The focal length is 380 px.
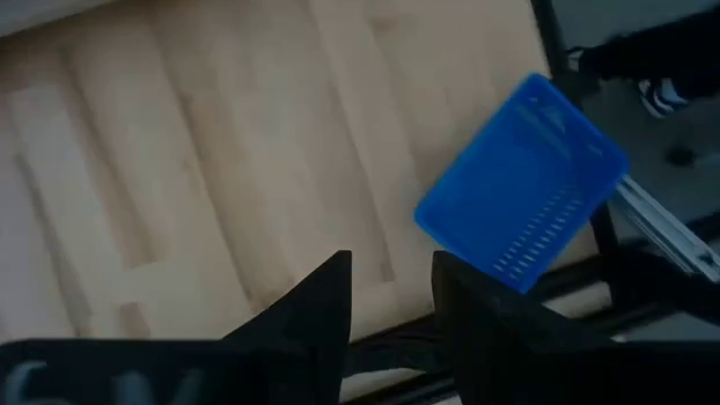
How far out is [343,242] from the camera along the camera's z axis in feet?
1.119

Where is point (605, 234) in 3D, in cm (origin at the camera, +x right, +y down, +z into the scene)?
(23.8, 3.1, 35.7)

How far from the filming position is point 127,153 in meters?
0.326

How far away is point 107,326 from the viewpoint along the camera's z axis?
0.329 m

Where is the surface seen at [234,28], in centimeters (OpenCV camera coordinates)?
(-11.0, -15.3, 33.0)

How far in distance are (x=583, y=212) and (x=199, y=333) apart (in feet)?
1.128

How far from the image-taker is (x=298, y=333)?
6.2 centimetres

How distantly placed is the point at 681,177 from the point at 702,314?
0.173 metres

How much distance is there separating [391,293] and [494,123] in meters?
0.179

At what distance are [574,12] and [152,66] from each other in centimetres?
39.1

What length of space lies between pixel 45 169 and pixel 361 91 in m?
0.282

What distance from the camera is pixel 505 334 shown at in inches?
2.53

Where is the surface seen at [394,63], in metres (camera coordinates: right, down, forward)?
(0.031, -0.127, 0.341)

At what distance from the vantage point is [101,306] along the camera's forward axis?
32.8cm

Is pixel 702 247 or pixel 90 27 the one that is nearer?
pixel 702 247

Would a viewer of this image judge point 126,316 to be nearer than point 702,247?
No

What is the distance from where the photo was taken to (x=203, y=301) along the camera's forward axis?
13.14 inches

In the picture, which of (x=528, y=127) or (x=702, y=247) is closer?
(x=702, y=247)

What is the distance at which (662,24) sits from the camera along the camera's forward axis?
359 millimetres

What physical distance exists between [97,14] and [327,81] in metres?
0.202

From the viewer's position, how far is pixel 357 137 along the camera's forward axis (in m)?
0.340
